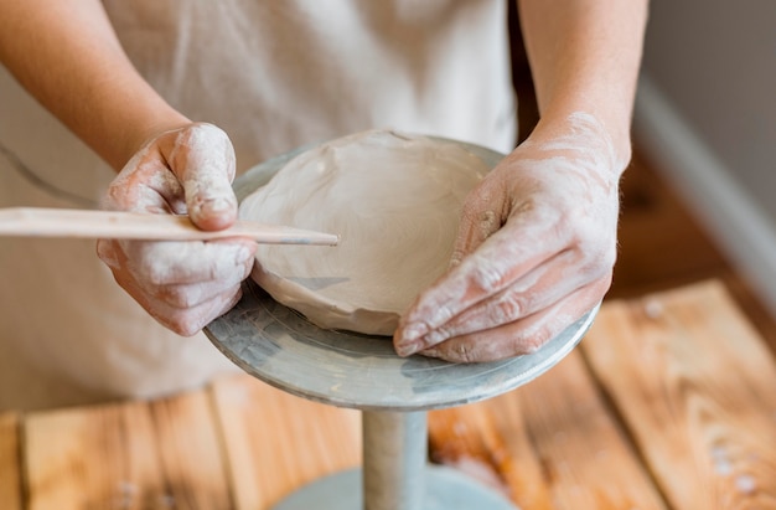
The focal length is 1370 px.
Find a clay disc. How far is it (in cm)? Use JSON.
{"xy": [370, 222], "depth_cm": 91.3}
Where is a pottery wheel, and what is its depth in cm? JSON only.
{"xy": [361, 356], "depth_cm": 83.2}
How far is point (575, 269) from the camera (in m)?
0.82
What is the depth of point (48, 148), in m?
1.17
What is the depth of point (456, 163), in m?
0.95
